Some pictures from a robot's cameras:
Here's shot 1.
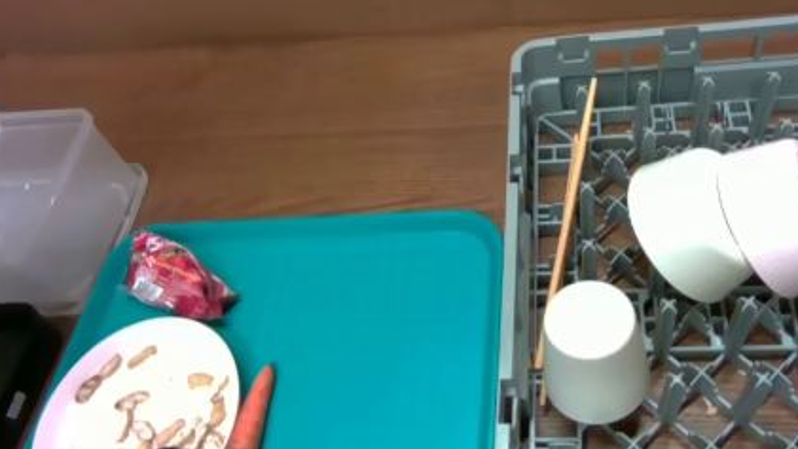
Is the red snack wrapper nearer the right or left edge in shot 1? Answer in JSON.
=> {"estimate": "left"}
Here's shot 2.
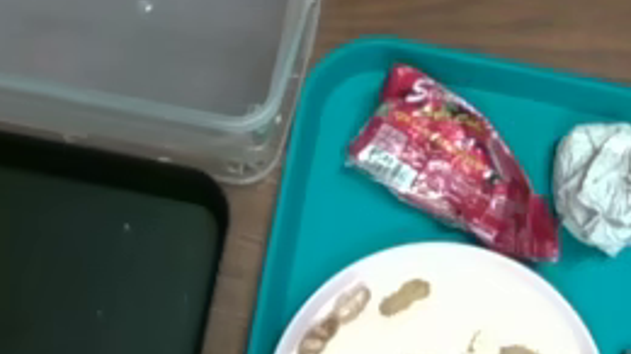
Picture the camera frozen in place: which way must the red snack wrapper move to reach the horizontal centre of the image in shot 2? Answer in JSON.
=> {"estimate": "left"}
